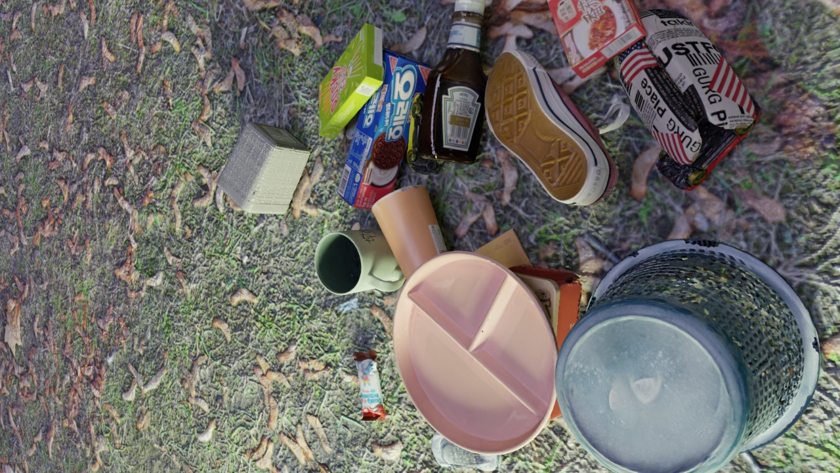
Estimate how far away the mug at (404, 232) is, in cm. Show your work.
Edges: (394, 191), (429, 260)
True span ≈ 9.9 cm
Span in pixels = √((429 − 394)² + (260 − 191)²) = 77 px
Focal length ≈ 600 px
Distance from the camera = focal length × true span / span in pixels = 600 × 9.9 / 77 = 77.1 cm
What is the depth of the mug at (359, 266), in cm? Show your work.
Edges: (315, 267), (400, 267)
True span ≈ 11.4 cm
Span in pixels = 400 − 315 = 85 px
Distance from the camera = focal length × true span / span in pixels = 600 × 11.4 / 85 = 80.5 cm
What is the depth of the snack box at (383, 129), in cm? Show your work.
Edges: (402, 55), (359, 207)
True span ≈ 21.1 cm
Span in pixels = √((402 − 359)² + (207 − 55)²) = 158 px
Distance from the camera = focal length × true span / span in pixels = 600 × 21.1 / 158 = 80.1 cm
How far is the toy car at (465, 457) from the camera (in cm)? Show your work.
Edges: (431, 444), (498, 468)
True span ≈ 9.3 cm
Span in pixels = √((498 − 431)² + (468 − 444)²) = 71 px
Distance from the camera = focal length × true span / span in pixels = 600 × 9.3 / 71 = 78.6 cm
